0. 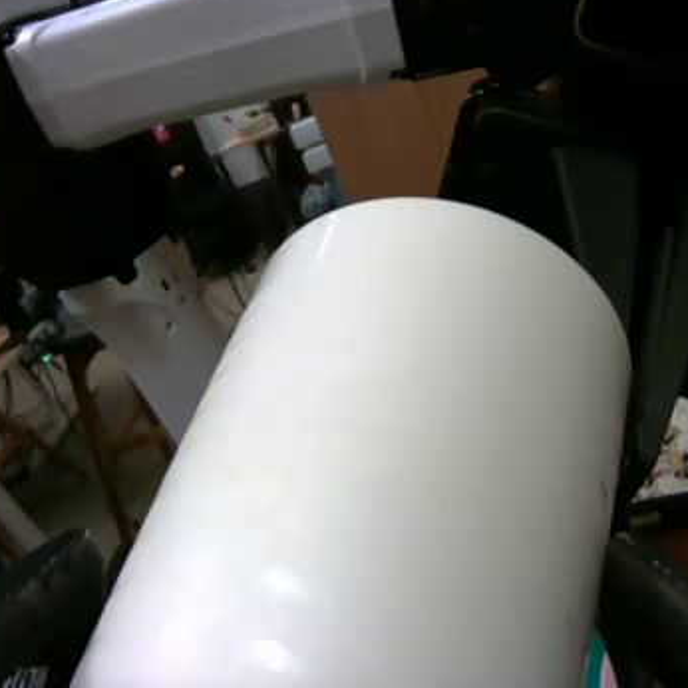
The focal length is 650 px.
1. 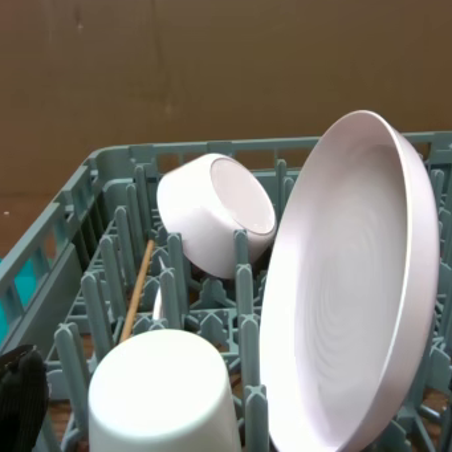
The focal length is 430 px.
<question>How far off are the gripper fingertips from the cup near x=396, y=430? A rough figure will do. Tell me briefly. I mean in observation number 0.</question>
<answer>The Euclidean distance from the gripper fingertips to the cup near x=396, y=430 is 30 millimeters.</answer>
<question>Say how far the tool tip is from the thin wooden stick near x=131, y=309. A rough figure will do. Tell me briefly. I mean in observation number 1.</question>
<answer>The distance separating the thin wooden stick near x=131, y=309 from the fingertips is 294 millimeters.</answer>
